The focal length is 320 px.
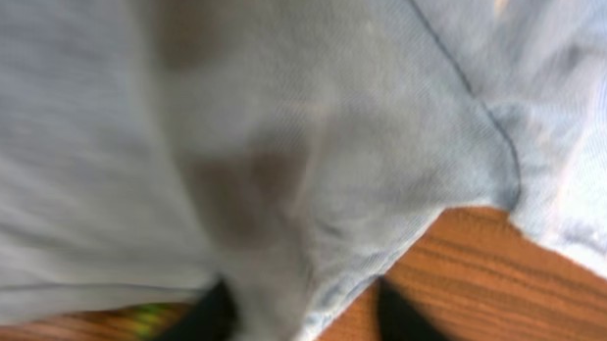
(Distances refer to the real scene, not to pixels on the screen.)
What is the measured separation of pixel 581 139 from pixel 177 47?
0.113m

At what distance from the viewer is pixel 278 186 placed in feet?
0.288

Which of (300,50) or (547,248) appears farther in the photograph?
(547,248)

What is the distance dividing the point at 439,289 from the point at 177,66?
12.4 centimetres

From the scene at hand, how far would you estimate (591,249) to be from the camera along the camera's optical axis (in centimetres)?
12.6

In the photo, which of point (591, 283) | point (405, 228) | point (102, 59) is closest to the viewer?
point (102, 59)

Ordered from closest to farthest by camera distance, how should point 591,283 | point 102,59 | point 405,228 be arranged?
point 102,59 → point 405,228 → point 591,283

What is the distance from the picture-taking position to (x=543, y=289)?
0.141 metres

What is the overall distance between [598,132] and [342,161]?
7.8 centimetres

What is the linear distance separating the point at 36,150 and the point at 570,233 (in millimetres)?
171

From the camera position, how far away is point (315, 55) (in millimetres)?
69

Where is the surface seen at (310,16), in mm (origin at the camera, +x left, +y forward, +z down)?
(-1, 64, -31)

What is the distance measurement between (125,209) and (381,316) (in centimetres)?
7.0

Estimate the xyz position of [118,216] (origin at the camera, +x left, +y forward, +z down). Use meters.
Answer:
(0.050, 0.086, 0.012)

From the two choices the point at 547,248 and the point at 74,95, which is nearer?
the point at 74,95

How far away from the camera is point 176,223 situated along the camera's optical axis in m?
0.090

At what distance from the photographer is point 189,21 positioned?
0.062m

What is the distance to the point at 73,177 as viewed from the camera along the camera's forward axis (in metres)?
0.078

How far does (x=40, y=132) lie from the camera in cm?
7.1

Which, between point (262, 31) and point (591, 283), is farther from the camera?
point (591, 283)

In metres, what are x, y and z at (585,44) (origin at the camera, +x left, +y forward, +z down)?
(-0.069, 0.077, -0.031)

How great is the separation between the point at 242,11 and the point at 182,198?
0.162 feet

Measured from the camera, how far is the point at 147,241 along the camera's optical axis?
92 mm
